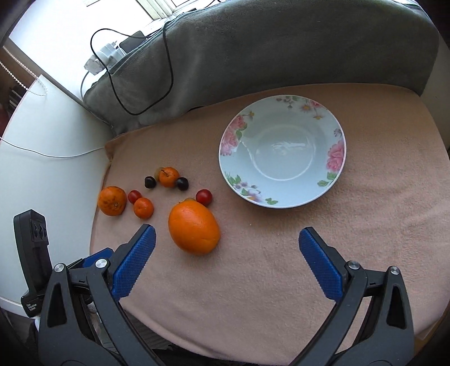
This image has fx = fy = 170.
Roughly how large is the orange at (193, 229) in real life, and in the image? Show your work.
Actual span ≈ 7.5 cm
Edges: (180, 202), (206, 253)
Span in pixels = √((206 − 180)² + (253 − 202)²) = 57 px
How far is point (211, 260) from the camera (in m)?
0.226
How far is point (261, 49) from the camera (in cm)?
20.0
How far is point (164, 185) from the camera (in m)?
0.298
